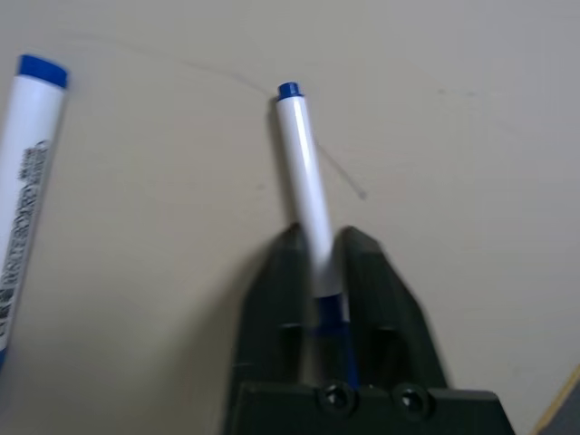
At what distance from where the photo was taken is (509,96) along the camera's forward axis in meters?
0.130

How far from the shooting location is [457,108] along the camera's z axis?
0.130 meters

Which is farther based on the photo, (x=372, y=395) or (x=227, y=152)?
(x=227, y=152)

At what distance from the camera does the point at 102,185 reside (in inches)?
5.08

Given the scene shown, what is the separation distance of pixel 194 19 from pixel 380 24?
0.067 metres

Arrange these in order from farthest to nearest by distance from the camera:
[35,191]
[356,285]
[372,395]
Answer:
[35,191] → [356,285] → [372,395]

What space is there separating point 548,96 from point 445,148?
43mm

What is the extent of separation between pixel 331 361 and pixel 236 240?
5.3 centimetres

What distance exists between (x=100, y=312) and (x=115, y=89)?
0.081 metres

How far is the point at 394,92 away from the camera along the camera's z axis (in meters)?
0.130

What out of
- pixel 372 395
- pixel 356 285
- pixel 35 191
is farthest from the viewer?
pixel 35 191

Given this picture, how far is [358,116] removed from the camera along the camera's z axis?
0.425 feet

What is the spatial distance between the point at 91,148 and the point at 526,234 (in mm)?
163

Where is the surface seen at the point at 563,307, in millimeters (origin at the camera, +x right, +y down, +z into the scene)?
(103, 33, 133)

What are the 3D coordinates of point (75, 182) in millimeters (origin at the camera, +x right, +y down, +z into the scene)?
(-78, -14, 129)

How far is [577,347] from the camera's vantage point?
0.440ft

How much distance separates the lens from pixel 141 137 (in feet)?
0.422

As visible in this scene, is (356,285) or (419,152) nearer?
(356,285)

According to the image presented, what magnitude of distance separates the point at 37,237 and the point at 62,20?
0.079m

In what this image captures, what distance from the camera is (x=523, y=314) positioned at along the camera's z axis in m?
0.133

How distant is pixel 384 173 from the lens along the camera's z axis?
13.1 centimetres

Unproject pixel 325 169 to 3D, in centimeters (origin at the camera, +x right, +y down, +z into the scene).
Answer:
(1.3, -1.9, 13.0)
